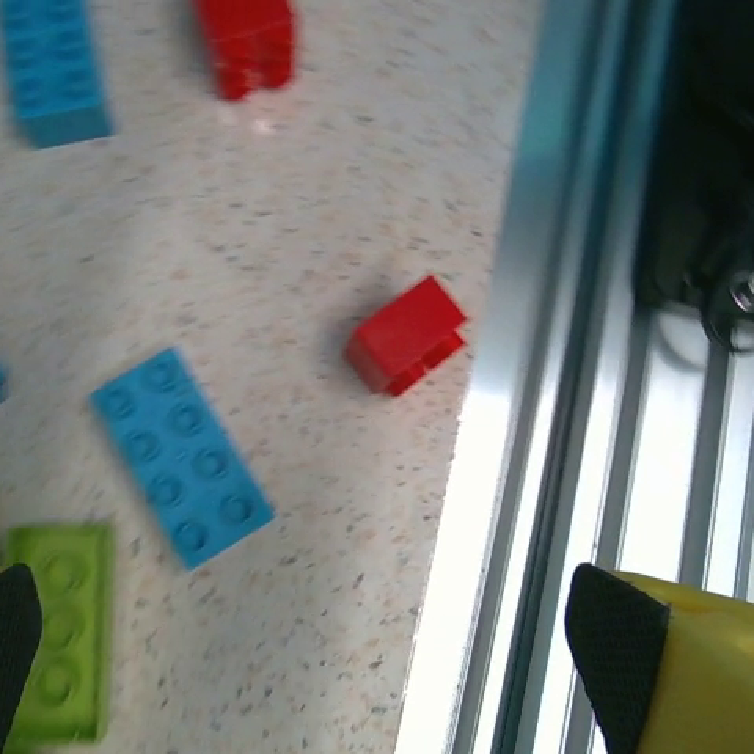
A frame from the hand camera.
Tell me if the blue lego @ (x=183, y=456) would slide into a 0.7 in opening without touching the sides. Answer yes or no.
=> no
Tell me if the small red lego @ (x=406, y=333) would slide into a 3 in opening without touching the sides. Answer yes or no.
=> yes
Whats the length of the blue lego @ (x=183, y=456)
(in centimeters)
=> 6 cm
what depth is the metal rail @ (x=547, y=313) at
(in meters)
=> 0.22 m
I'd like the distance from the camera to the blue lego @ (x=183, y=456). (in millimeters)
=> 192 mm
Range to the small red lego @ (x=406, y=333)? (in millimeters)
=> 189 mm
